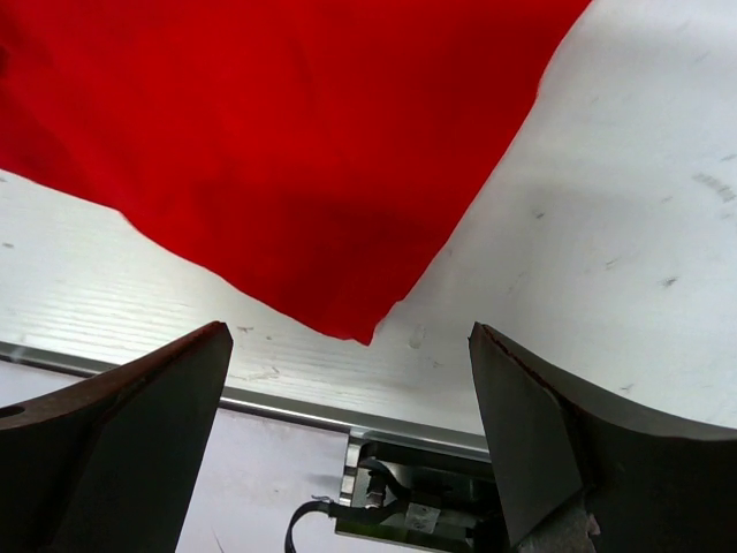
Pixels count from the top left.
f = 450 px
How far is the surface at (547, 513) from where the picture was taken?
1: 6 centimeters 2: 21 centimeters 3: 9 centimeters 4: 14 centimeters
3
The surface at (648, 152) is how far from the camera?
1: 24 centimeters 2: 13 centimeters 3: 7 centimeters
2
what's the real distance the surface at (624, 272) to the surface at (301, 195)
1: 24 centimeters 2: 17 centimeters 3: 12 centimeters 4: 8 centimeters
3
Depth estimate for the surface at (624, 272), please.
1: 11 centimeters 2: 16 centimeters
2
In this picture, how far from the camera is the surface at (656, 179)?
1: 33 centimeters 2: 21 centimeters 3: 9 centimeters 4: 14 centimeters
4
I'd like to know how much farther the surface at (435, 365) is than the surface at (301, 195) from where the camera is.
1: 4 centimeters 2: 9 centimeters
1
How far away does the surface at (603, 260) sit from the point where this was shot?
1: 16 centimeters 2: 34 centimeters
1
